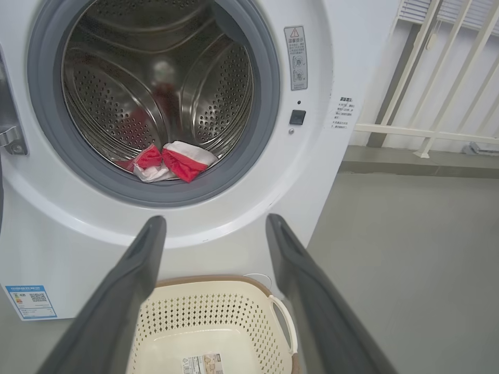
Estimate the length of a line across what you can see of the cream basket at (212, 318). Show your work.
Real span ~ 17.3 cm
Endpoints: (212, 276), (212, 354)
Span in the image = 354 - 276 = 78 px
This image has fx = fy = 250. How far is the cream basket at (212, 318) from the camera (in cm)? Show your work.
Depth = focal length * real span / span in the image = 250 * 17.3 / 78 = 55.4 cm
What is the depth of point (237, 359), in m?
0.53
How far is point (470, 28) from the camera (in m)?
1.24
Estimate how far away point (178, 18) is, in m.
0.57
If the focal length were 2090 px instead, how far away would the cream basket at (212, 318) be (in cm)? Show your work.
Depth = focal length * real span / span in the image = 2090 * 17.3 / 78 = 463.6 cm
